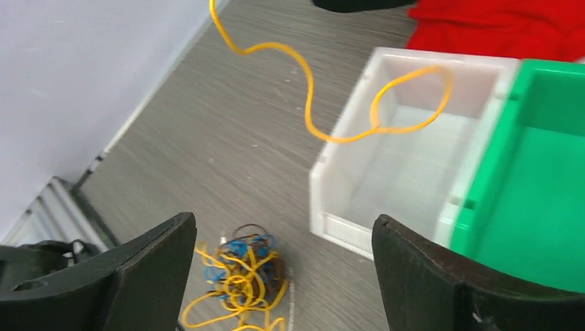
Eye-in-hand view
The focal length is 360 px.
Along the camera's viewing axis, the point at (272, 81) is 50 cm out.
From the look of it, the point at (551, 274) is 26 cm from the camera.
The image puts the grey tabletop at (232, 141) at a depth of 48 cm.
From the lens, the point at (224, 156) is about 48 cm away.
